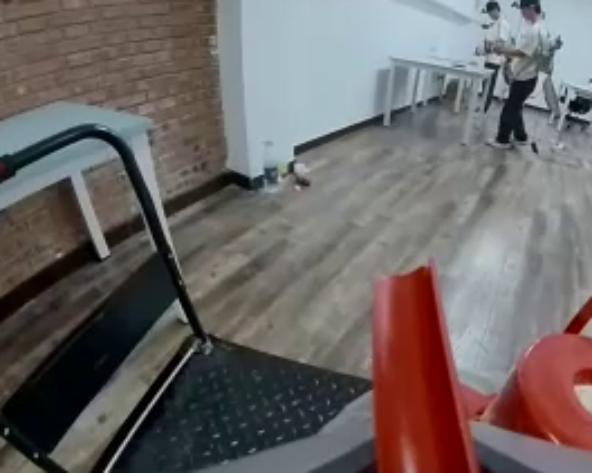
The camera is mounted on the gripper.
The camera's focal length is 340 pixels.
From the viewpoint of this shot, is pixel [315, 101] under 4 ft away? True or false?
False.
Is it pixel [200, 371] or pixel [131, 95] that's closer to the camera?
Pixel [200, 371].
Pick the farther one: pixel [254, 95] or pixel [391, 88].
Pixel [391, 88].
